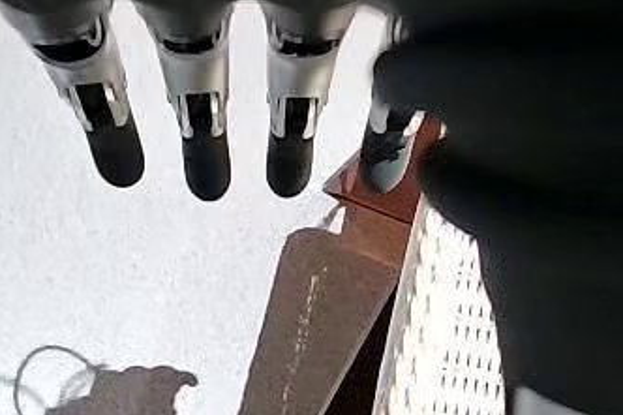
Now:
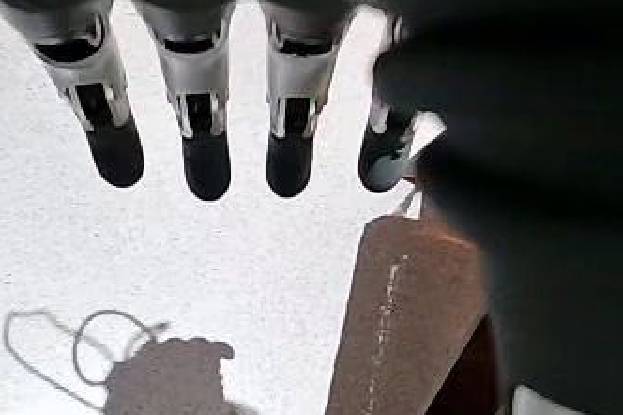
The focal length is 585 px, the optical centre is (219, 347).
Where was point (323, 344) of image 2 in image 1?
[240, 348]
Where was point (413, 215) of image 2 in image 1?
[335, 229]
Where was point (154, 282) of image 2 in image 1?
[69, 274]
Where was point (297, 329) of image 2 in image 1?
[214, 332]
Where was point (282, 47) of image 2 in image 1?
on the gripper
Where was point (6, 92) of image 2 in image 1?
out of view
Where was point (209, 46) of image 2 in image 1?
on the gripper
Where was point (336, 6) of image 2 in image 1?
on the gripper
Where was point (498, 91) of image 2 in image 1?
on the gripper
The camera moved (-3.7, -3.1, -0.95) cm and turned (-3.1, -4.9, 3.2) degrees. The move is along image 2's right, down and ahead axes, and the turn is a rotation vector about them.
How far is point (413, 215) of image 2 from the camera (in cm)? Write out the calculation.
In image 1: (335, 229)
Lens distortion: small
With the camera's turn undone = (335, 229) rotated by (3.1, 4.9, -3.2) degrees = (382, 185)
Parallax in x = 382 - 413 = -31 px
Pixels from centre = 382 - 219 = 163 px
Depth = (focal length * move right - pixels from centre * move ahead) / parallax = (585 * (-3.7) - 163 * (-0.95)) / (-31) = (-2164.5 - (-154.85)) / (-31) = -2009.65 / (-31) = 64.8 cm
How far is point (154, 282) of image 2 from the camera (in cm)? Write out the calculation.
In image 1: (69, 274)
Lens distortion: small
With the camera's turn undone = (69, 274) rotated by (3.1, 4.9, -3.2) degrees = (116, 250)
Parallax in x = 116 - 154 = -38 px
Pixels from centre = 116 - 219 = -103 px
Depth = (focal length * move right - pixels from centre * move ahead) / parallax = (585 * (-3.7) - (-103) * (-0.95)) / (-38) = (-2164.5 - 97.85) / (-38) = -2262.35 / (-38) = 59.5 cm
